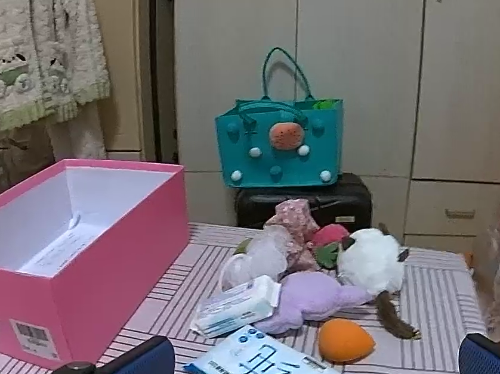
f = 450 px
Please work out how wide the orange egg-shaped sponge seen at (343, 341) is. [cm] Return JSON.
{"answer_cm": 4.9}
Not the pixel distance, the real one: how far is the orange egg-shaped sponge seen at (343, 341) from the lilac plush seen at (309, 295) (cm)? Return JSON.
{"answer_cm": 6.4}
For this image, determine the depth of the smaller white tissue packet seen at (247, 304). [cm] Return JSON.
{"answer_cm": 39.3}
